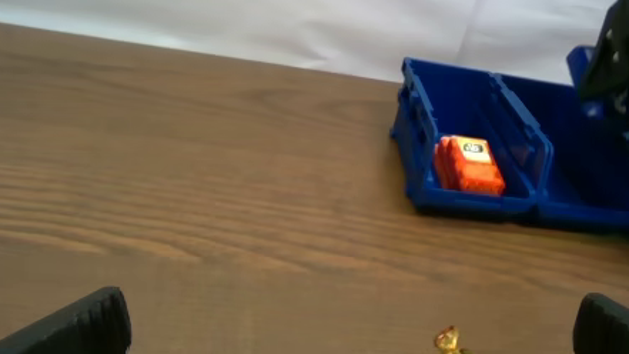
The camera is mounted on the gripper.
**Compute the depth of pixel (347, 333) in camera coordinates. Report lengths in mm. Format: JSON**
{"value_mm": 294}

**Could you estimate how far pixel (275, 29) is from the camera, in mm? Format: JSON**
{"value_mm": 575}

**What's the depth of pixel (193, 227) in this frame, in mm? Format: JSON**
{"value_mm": 349}

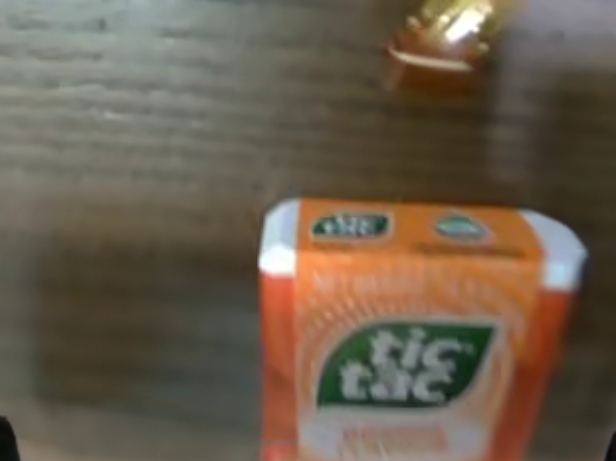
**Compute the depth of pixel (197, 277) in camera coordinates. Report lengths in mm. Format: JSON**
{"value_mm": 93}

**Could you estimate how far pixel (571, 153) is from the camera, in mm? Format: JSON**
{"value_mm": 85}

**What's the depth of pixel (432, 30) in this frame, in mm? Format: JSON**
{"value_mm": 78}

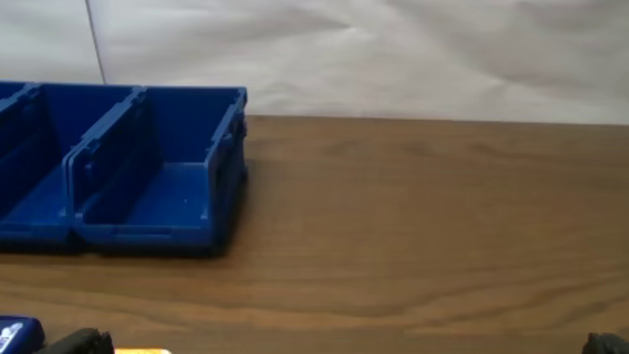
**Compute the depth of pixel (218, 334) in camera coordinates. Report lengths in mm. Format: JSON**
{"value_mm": 320}

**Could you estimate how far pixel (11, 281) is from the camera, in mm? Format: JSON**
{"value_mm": 366}

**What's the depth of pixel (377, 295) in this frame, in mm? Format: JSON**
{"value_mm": 350}

